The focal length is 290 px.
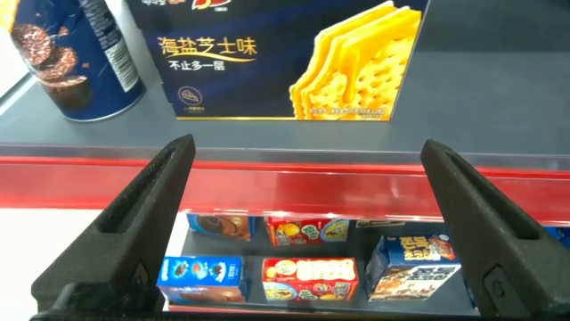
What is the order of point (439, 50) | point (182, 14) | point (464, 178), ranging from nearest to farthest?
point (464, 178)
point (182, 14)
point (439, 50)

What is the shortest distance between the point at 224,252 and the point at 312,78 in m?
0.448

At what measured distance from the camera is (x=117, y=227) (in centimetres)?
8.2

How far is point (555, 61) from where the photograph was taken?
0.258 metres

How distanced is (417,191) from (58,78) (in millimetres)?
247

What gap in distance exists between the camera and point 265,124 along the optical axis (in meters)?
0.210

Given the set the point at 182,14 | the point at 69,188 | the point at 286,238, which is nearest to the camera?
the point at 182,14

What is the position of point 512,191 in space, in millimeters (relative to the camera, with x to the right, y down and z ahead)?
(151, 18, 191)

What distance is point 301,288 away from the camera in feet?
1.521

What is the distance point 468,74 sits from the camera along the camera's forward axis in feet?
0.810

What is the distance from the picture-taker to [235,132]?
205 mm

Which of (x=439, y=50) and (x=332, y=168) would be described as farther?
(x=439, y=50)

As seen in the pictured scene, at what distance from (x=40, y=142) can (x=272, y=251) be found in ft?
1.389

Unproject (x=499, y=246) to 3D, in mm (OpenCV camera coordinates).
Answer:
(59, 22, 79)

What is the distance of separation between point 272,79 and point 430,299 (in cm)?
49.8

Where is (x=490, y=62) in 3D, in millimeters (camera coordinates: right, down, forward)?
(184, -90, 258)

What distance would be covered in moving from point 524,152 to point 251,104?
18.6 centimetres

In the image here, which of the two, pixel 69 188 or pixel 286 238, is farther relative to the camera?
pixel 286 238

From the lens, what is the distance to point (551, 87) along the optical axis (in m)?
0.235

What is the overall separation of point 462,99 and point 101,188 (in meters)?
0.277

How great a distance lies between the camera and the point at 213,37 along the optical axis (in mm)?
165

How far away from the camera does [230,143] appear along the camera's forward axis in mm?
199

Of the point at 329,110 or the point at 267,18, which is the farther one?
the point at 329,110
